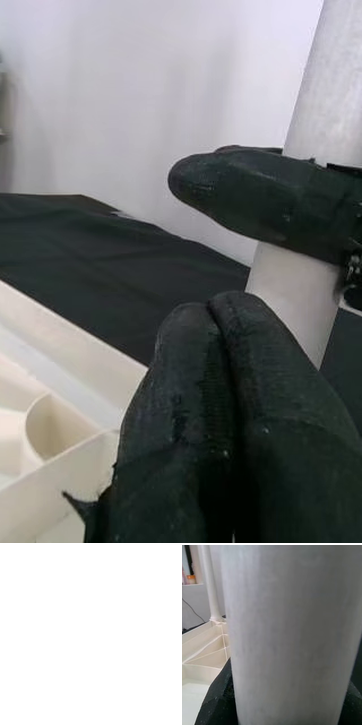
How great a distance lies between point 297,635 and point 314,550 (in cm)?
2.4

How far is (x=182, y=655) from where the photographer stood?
1.078 ft

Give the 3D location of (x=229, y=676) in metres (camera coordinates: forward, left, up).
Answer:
(0.069, 0.020, -0.019)

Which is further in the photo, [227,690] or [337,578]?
[227,690]

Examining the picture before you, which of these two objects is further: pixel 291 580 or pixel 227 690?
pixel 227 690

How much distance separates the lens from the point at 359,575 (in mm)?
43

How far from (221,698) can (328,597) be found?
5.4cm

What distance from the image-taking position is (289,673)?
5.3 centimetres

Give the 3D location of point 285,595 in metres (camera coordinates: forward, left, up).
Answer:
(0.043, -0.004, 0.011)

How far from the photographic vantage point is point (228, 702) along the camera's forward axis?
0.198ft

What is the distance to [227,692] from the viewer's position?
0.062 m

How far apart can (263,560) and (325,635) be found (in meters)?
0.029

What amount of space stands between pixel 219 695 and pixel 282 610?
4.3 centimetres

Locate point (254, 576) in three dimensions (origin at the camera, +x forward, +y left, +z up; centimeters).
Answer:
(4.2, 0.5, 1.7)

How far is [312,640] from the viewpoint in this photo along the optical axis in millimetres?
49

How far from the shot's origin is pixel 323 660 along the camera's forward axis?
52 millimetres

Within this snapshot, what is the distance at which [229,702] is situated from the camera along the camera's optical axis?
0.061 metres

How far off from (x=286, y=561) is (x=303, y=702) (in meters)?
0.049

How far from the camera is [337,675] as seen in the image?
5.6cm

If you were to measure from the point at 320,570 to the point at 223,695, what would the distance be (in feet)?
0.188

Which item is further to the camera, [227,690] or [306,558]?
[227,690]
